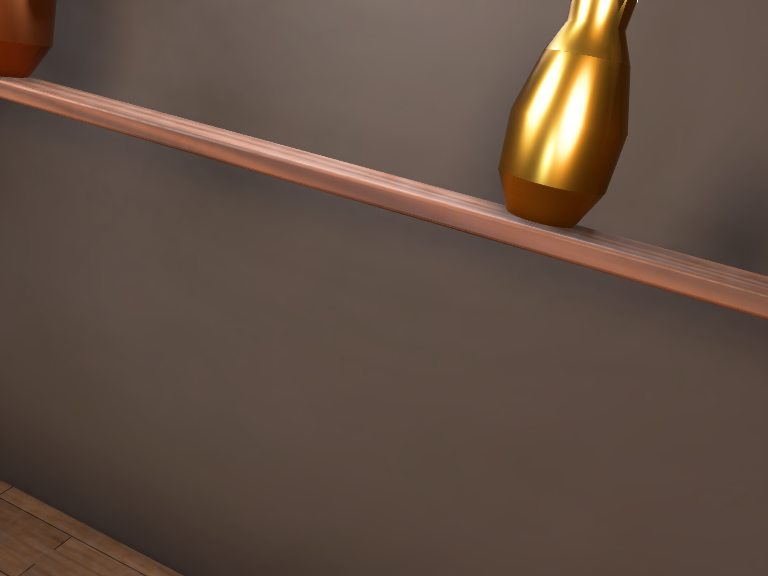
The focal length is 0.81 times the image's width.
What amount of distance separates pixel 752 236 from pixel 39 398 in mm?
2326

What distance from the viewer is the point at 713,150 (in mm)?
1330

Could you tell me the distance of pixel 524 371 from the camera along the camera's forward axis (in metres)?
1.605

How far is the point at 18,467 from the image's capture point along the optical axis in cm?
246.0

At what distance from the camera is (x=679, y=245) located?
140.0 centimetres

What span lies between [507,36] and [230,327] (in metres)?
1.126

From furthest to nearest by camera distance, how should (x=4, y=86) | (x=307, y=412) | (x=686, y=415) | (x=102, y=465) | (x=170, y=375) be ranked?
(x=102, y=465) → (x=170, y=375) → (x=307, y=412) → (x=686, y=415) → (x=4, y=86)

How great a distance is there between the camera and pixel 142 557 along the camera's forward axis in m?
2.306

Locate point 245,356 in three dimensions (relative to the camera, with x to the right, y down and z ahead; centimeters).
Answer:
(-42.2, 20.9, 191.8)

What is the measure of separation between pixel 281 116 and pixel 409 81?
0.368m

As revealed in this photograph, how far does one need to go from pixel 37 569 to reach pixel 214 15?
75.39 inches

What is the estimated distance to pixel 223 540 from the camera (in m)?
2.149

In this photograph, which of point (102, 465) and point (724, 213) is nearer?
point (724, 213)

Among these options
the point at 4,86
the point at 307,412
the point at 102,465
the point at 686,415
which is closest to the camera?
the point at 4,86

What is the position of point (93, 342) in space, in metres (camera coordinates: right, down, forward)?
(-0.987, 0.185, 2.140)

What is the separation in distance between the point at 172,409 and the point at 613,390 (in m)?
1.382

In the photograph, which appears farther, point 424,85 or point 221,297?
point 221,297

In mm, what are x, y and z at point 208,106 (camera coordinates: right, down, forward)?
(-487, -504, 1748)

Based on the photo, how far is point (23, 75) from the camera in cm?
138.4

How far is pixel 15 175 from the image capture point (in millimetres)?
2079

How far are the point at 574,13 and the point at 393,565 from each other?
63.11 inches

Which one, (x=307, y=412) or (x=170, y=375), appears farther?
(x=170, y=375)

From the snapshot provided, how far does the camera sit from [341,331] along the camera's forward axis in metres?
1.773
